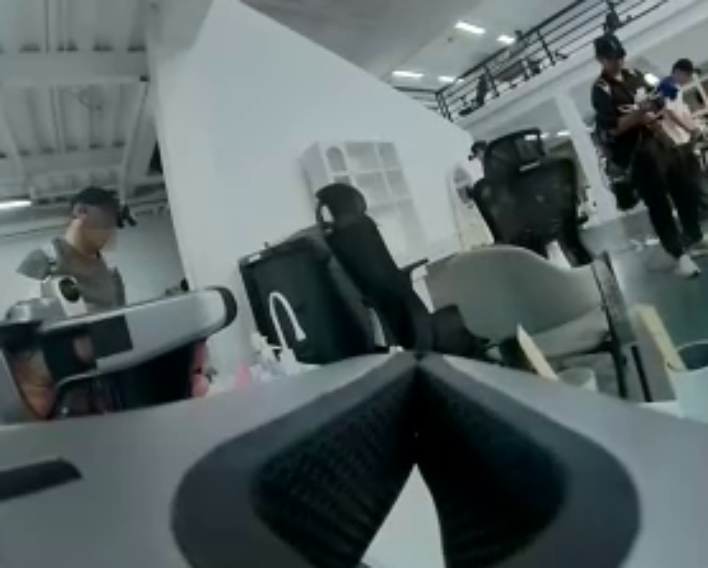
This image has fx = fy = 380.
proximity winner the spot at pixel (225,95) vs the spot at pixel (339,14): the spot at pixel (225,95)
distance from camera to the spot at pixel (441,8): 597 cm
measured depth of the spot at pixel (693,266): 195 cm
viewer distance to the spot at pixel (452,192): 421 cm
true distance the spot at pixel (441,8) to the spot at pixel (339,14): 216 cm
direct distance the spot at pixel (693,266)–the spot at pixel (225,95): 369 cm
